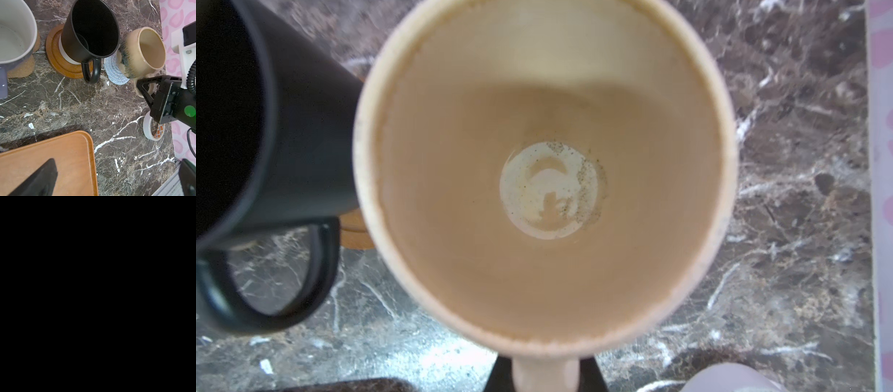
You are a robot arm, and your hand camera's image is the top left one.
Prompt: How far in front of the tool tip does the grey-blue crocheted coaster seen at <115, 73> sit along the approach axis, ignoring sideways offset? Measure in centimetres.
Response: I'd say 27.4 cm.

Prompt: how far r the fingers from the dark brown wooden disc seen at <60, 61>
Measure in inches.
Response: 9.1 in from the fingertips.

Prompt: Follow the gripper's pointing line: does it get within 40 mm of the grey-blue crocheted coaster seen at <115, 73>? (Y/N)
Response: Y

